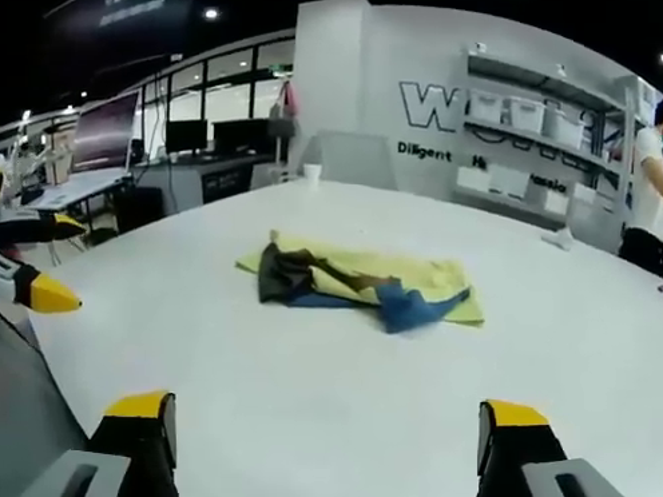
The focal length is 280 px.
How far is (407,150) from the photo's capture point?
257.4 cm

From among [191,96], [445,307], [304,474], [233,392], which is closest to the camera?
[304,474]

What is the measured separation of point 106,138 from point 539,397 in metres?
1.026

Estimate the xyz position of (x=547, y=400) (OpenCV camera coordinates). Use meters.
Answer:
(0.229, 0.151, 0.199)

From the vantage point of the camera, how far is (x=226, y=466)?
14.2 cm

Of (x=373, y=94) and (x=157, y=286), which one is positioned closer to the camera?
(x=157, y=286)

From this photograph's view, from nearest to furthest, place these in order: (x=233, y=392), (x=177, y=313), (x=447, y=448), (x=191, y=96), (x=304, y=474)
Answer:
(x=304, y=474) < (x=447, y=448) < (x=233, y=392) < (x=177, y=313) < (x=191, y=96)

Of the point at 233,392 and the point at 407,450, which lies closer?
the point at 407,450

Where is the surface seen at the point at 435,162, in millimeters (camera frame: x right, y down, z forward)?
(988, -836, 2502)

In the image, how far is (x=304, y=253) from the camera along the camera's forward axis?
39.0 centimetres

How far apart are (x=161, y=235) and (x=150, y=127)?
5529 millimetres

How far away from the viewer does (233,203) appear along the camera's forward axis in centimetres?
80.6

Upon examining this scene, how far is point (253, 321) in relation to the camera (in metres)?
0.310

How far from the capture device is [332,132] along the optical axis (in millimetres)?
1348

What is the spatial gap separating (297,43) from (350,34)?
57.4 centimetres

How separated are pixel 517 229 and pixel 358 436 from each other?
0.925 meters

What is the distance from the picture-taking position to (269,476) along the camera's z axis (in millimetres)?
141

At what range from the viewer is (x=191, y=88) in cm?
381.3

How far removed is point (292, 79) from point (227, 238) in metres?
2.629

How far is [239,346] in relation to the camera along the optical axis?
10.52 inches

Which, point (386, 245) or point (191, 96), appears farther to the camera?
point (191, 96)

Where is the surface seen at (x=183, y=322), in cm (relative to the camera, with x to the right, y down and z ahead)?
(-17.3, 8.4, 29.1)

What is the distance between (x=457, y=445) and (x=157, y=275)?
450mm
